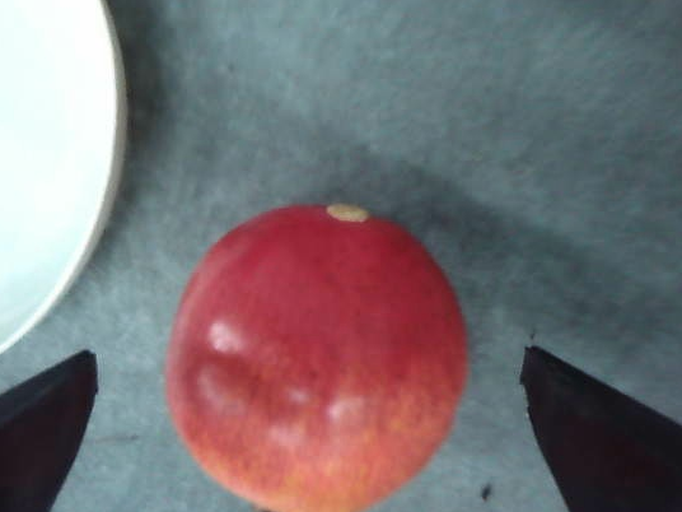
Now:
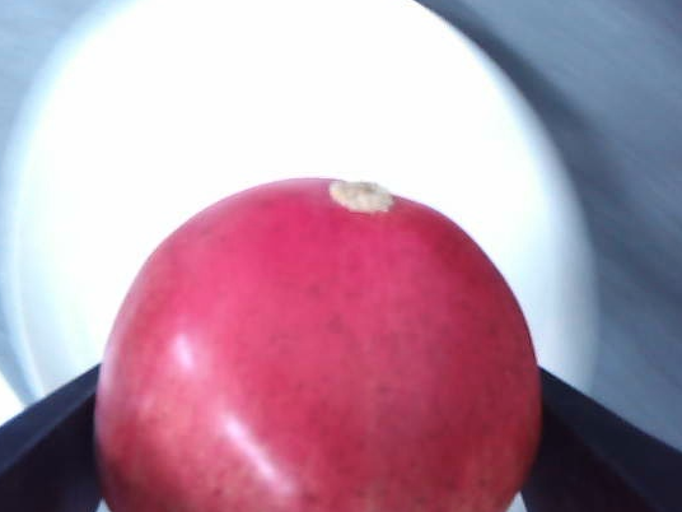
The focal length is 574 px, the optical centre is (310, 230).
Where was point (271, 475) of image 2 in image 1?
moved
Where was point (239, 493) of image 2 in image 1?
moved
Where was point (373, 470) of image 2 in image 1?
moved
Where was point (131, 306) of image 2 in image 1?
moved
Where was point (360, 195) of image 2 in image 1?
moved
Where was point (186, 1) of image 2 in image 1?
out of view
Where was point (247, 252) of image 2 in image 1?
moved
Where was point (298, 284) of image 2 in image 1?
moved
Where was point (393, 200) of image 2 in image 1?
moved
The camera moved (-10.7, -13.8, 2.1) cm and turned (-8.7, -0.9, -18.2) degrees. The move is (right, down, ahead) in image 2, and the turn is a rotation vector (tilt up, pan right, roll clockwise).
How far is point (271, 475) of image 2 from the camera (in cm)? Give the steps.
Same point in image 1: it moved, so can't triangulate
Depth by eye ~ 7.1 cm
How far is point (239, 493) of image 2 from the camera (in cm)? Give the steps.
Same point in image 1: it moved, so can't triangulate
Depth by eye ~ 7.2 cm
